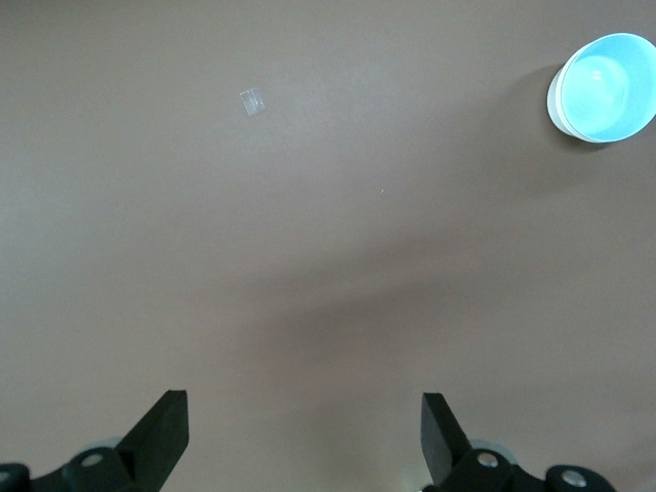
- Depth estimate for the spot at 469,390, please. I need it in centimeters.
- about 59.6 centimeters
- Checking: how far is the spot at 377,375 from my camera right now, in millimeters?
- about 594 millimeters
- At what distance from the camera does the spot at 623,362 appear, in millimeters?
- about 585 millimeters
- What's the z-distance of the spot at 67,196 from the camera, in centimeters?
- about 54.6 centimeters
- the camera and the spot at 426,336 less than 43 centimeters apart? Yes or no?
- no
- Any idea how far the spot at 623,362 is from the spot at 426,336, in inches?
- about 11.7 inches
